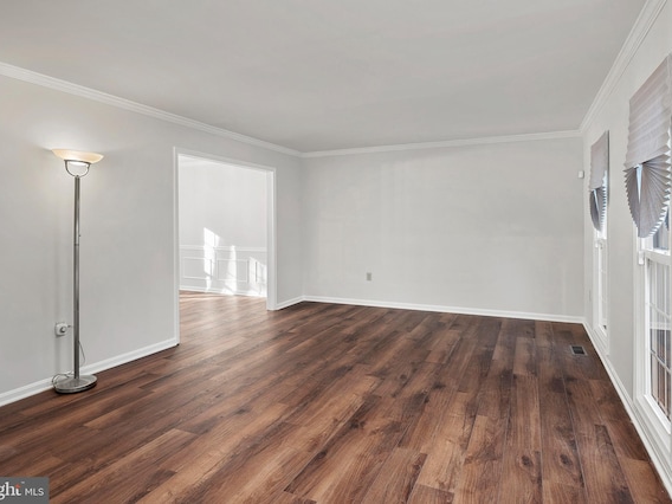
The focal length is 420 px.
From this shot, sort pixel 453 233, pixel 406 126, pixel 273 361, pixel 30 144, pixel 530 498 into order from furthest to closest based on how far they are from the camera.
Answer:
pixel 453 233
pixel 406 126
pixel 273 361
pixel 30 144
pixel 530 498

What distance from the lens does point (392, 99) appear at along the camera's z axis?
3.89 metres

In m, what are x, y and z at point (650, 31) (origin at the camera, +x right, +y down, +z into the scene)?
(1.71, -1.20, 2.26)

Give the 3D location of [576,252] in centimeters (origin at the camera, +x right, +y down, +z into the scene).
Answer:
(305, 1, 528)

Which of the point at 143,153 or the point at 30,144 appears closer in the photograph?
the point at 30,144

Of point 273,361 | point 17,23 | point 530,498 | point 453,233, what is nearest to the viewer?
point 530,498

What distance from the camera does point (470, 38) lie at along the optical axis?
2.60 metres

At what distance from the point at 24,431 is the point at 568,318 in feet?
18.4

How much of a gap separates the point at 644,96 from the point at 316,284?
5.37 meters

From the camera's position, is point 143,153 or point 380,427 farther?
point 143,153

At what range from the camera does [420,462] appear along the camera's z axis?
2.26 meters

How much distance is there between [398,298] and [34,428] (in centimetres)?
465

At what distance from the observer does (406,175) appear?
6.20 meters

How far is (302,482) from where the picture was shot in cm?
210

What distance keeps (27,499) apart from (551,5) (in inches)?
143

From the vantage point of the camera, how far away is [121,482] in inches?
83.7

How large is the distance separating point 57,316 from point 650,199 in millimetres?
4114

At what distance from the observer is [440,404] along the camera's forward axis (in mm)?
2988

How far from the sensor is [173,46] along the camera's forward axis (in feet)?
8.90

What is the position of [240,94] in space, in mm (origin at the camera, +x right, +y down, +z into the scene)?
(-828, -1377, 3700)

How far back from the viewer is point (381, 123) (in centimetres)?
484

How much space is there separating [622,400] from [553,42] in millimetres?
2479
